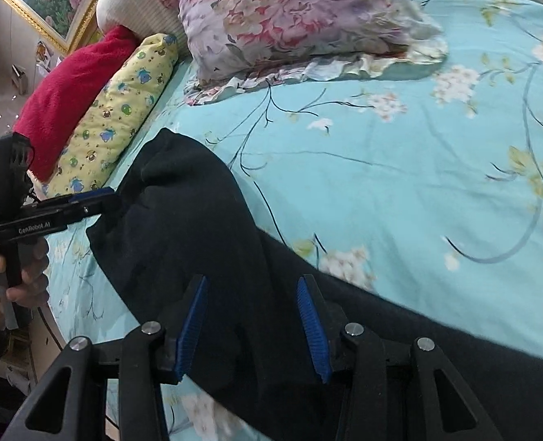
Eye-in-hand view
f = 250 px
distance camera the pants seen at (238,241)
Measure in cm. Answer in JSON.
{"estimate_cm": 21.1}
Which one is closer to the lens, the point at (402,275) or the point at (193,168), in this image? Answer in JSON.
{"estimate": "point at (402,275)"}
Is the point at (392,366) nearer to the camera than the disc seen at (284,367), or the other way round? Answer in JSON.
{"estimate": null}
